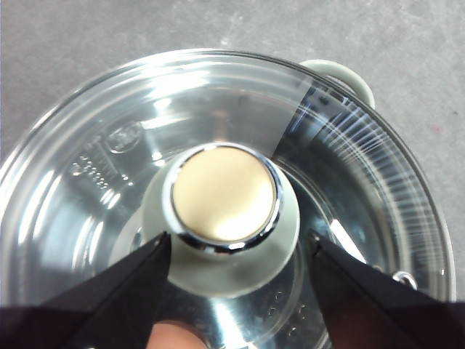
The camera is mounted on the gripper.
Counting only the direction the gripper points, the lid near column 349, row 167 is ahead of the jaw tips by 9.3 cm.
In the photo, the lid near column 349, row 167 is found to the right of the gripper.
